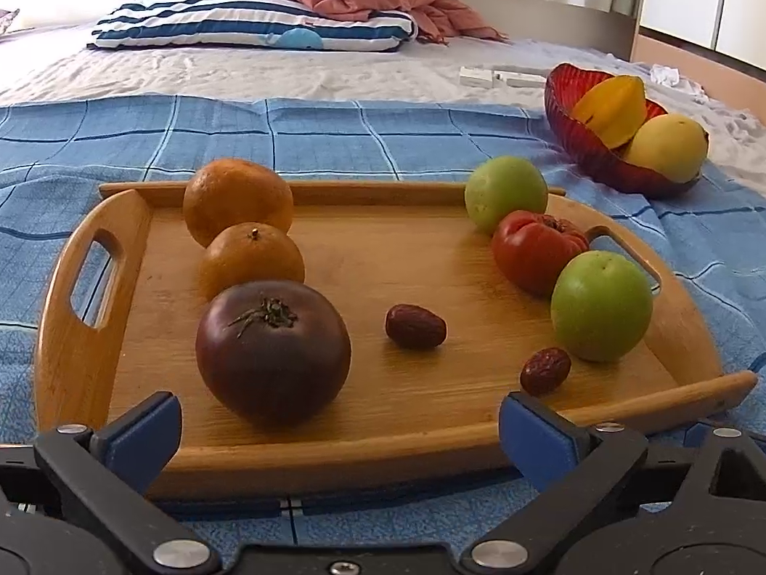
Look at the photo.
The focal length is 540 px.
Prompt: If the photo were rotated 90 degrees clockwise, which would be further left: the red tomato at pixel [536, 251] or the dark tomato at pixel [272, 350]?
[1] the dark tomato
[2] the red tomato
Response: [1] the dark tomato

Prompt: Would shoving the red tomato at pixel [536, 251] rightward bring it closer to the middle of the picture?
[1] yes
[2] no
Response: [2] no

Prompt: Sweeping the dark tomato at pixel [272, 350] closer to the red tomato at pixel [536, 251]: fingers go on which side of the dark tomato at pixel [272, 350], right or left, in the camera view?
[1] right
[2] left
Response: [2] left

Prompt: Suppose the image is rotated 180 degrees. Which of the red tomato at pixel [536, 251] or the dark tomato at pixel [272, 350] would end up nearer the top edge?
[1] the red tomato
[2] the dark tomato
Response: [2] the dark tomato

